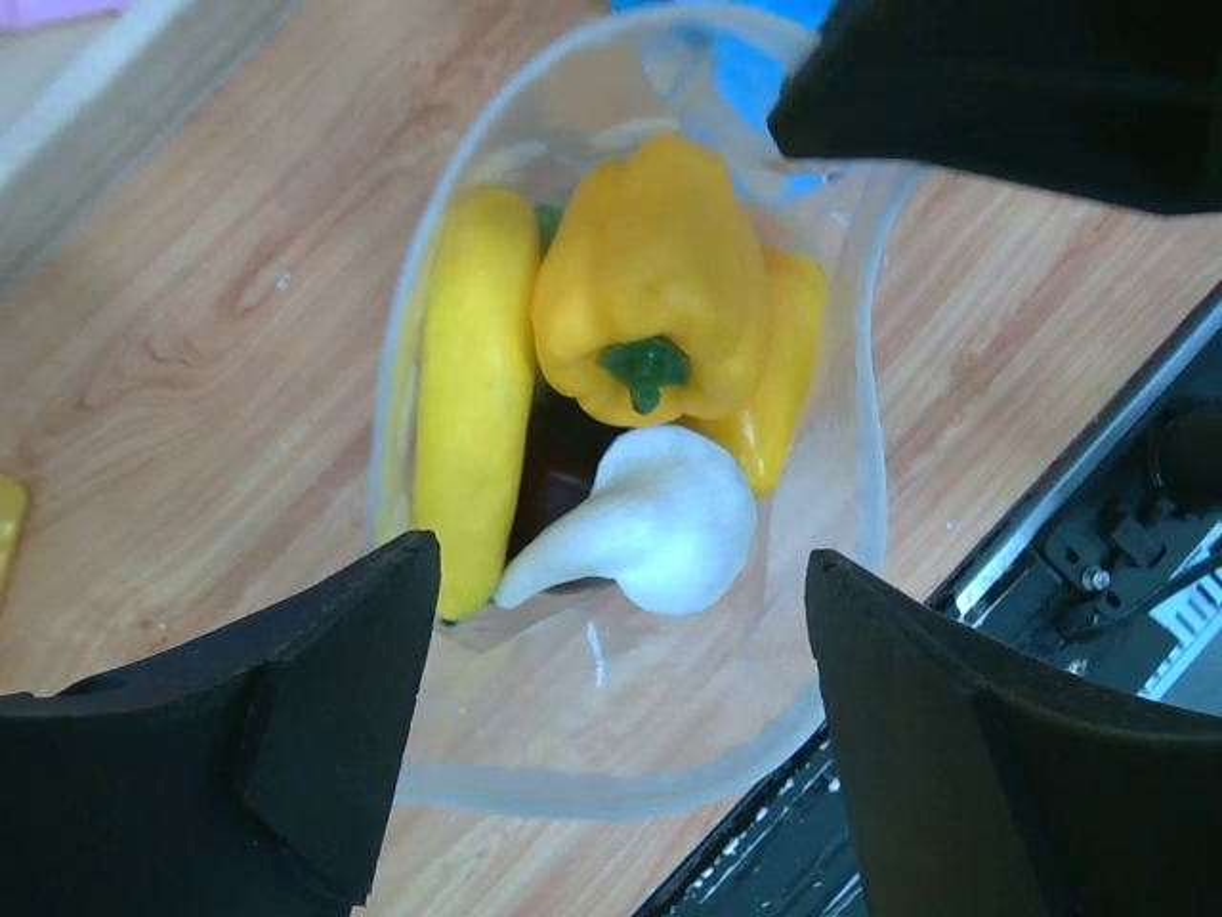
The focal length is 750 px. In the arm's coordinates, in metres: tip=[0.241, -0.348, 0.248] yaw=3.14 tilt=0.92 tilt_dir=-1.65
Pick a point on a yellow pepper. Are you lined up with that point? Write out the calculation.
Yellow pepper: pixel (652, 291)
Going straight down, the gripper lands at: (595, 536)
Offset right in the picture ≈ 0.012 m
Offset up in the picture ≈ 0.067 m
Picture right, in the arm's axes = (cos(yaw), sin(yaw)) = (cos(3.14), sin(3.14)) = (-1.000, 0.002)
Picture up, in the arm's axes = (-sin(yaw), cos(yaw)) = (-0.002, -1.000)
Move = offset right * picture right + offset up * picture up = 0.012 * (-1.000, 0.002) + 0.067 * (-0.002, -1.000) = (-0.012, -0.067) m
Target = tip + move = (0.241, -0.348) + (-0.012, -0.067) = (0.229, -0.415) m
Distance to move = sqrt((-0.012)^2 + (-0.067)^2) = 0.068 m
Lined up (within 0.02 m)? 0.068 >= 0.02, so no
